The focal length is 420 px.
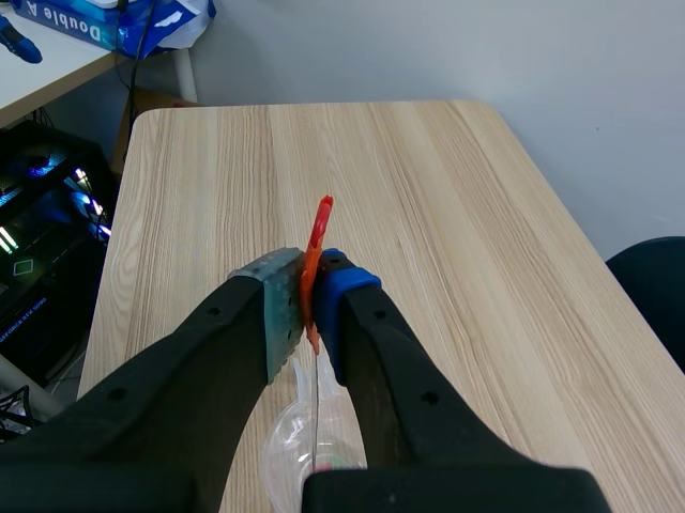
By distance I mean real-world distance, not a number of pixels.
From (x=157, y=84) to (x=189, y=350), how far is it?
1.06m

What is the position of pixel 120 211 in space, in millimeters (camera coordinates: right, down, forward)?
(-280, -53, 510)

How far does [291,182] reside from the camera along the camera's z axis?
0.57 m

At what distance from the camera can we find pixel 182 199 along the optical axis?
532 mm

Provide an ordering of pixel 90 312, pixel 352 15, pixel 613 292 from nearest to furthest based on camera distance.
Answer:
pixel 613 292 → pixel 352 15 → pixel 90 312

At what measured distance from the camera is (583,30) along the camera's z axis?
0.60 metres

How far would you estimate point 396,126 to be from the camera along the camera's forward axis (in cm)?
66.8

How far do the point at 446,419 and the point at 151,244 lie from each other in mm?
488

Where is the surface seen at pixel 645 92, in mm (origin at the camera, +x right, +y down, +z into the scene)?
(443, -242, 616)

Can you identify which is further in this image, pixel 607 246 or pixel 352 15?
pixel 607 246

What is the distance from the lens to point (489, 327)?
44.9 cm

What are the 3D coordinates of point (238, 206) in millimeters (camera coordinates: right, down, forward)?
(-140, -60, 531)

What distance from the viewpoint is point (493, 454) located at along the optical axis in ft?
0.18

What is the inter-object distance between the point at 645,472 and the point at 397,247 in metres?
0.32

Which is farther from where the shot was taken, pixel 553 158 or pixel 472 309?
pixel 553 158

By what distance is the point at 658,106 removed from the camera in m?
0.62

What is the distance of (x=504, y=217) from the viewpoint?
55.8cm

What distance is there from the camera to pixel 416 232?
529 mm

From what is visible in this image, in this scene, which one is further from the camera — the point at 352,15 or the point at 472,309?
the point at 352,15

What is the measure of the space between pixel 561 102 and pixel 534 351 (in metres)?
0.45

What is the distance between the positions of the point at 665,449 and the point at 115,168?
45.30 inches

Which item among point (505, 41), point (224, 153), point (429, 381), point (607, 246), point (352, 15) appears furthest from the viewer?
point (607, 246)

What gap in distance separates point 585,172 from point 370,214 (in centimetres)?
44.8
